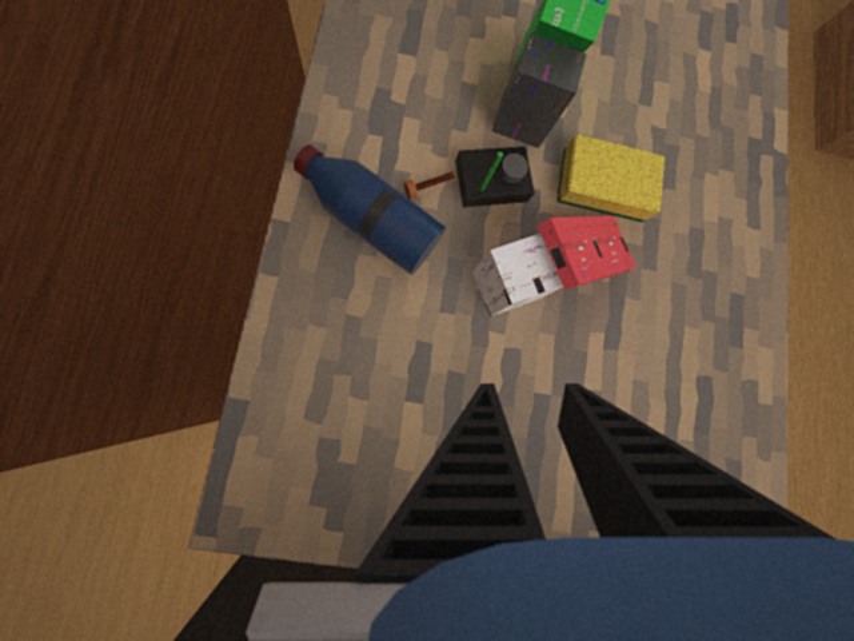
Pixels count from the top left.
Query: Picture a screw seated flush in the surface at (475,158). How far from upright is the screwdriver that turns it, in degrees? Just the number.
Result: 0
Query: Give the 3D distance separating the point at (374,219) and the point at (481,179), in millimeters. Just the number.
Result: 131
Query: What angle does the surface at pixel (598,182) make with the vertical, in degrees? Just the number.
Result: 90
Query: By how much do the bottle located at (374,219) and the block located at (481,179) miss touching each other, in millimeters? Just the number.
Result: 45
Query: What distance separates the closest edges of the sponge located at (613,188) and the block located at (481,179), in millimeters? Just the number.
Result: 35
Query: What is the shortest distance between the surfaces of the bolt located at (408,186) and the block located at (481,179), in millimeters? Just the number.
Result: 6
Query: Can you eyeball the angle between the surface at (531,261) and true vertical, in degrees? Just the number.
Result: 90
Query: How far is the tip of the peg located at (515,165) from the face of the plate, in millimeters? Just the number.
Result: 11
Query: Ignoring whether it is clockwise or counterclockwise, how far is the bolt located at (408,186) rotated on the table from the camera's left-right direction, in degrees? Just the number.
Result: 23
